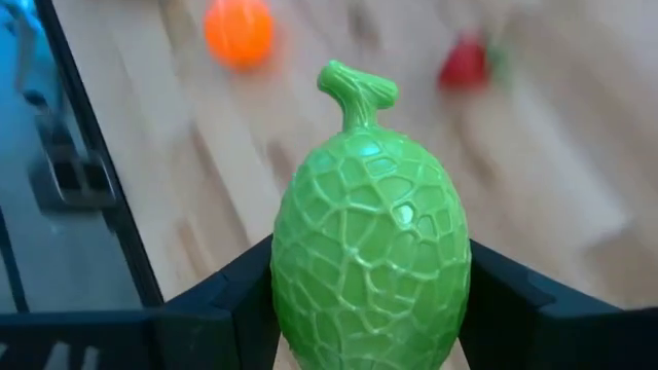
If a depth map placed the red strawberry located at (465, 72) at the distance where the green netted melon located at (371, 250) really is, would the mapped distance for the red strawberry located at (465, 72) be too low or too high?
too low
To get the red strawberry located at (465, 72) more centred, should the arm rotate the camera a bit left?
no
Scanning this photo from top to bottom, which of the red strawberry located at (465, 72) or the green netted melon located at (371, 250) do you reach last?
the green netted melon
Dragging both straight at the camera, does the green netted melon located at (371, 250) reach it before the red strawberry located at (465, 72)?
yes
